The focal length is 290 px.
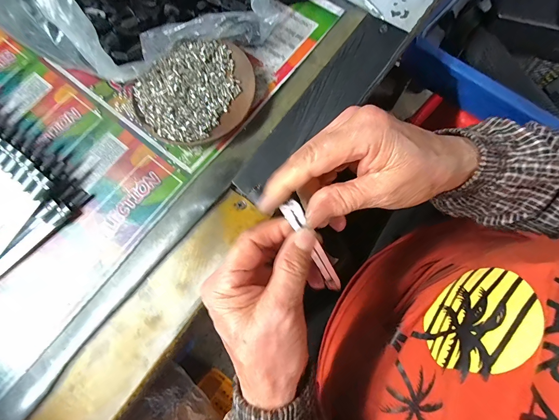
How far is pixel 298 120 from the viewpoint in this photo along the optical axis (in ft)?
0.89

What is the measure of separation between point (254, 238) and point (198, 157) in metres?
0.12

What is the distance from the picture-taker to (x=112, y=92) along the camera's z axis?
29.4 cm

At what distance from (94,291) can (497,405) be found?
0.966 feet

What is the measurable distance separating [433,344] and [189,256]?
0.668 ft

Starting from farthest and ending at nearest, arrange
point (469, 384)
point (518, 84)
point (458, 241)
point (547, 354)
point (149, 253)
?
point (518, 84) → point (458, 241) → point (149, 253) → point (469, 384) → point (547, 354)

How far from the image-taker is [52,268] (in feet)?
0.84

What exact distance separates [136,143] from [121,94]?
58 mm

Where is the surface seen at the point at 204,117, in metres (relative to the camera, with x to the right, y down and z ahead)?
(-0.070, -0.086, 0.269)

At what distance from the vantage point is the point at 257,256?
0.19 metres

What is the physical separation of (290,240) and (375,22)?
0.25m

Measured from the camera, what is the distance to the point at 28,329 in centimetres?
23.7

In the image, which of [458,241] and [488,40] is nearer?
[458,241]

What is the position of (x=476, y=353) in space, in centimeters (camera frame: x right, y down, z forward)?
(12.2, 8.9, 17.9)

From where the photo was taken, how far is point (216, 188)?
0.26 m

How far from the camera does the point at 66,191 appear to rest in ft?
0.86

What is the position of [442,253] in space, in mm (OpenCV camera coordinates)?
(167, 45, 297)

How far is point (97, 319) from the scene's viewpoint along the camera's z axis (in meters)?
0.24

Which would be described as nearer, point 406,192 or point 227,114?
point 406,192

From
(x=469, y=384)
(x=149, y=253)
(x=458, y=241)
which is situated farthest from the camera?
(x=458, y=241)

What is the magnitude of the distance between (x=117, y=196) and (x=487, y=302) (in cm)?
30.9

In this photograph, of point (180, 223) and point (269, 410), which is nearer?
point (269, 410)

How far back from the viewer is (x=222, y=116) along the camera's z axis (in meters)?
0.27
